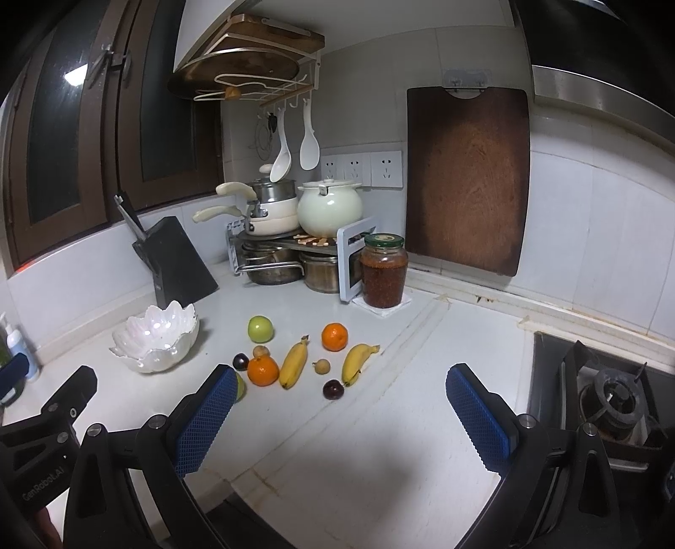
> What's the as-the-crow-flies distance from pixel (379, 414) to pixel (378, 269) in centimeters? Reply in plain English.
~28.6 cm
> I'd like the distance from the camera to pixel (379, 414). Measure in centimeters. Reply in plain English.
Maybe 30.9 cm.
> Quick one: depth of pixel (289, 328) in centimeters? Reply in plain English.
Somewhere near 49.8 cm.
> in the picture how much farther away pixel (378, 269) is than pixel (393, 409)
Measure in centimeters. Reply in plain English.
19.6 cm, approximately.
> Does pixel (344, 200) fall at a range of less than 30 cm from the camera? (Y/N)
N
> What's the camera depth reading for pixel (287, 112) in centimeters? Reply in plain English.
I'd say 59.5 cm.
> At what distance from the camera does pixel (420, 177) appear in centimeters? Reply in plain English.
The depth is 50.7 cm.
